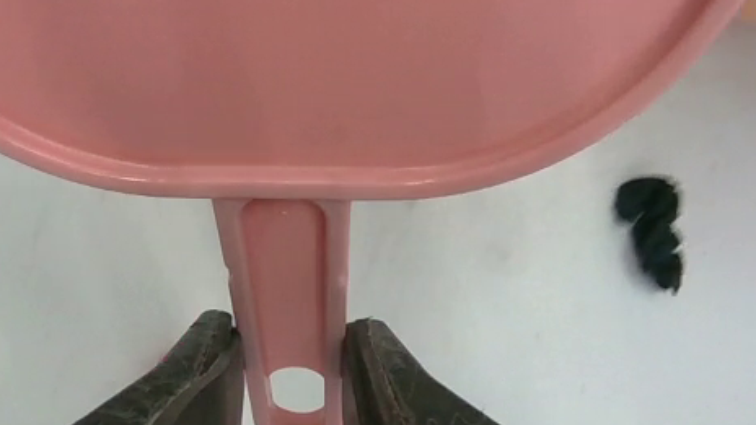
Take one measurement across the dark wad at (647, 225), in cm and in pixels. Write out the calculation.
Actual size ≈ 5.6 cm
Edge pixels: (645, 176), (650, 282)
Size in pixels = √((650 − 645)² + (282 − 176)²) = 106 px
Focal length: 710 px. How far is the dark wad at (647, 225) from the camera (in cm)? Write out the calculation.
Depth = focal length × actual size ÷ size in pixels = 710 × 5.6 ÷ 106 = 37.5 cm
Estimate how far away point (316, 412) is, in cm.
15.3
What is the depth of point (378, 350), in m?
0.118
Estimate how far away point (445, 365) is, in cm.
34.9
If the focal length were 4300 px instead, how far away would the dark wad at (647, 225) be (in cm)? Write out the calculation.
Depth = focal length × actual size ÷ size in pixels = 4300 × 5.6 ÷ 106 = 227.2 cm
